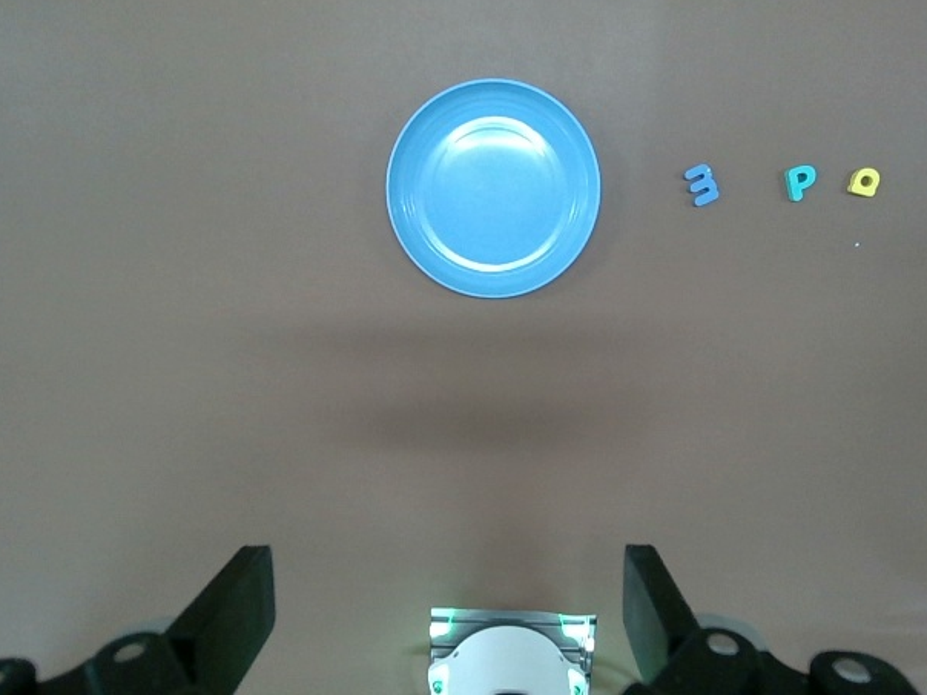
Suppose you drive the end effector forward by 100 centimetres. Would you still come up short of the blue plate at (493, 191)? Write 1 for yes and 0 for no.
0

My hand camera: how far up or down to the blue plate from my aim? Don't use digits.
sixteen centimetres up

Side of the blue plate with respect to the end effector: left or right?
right

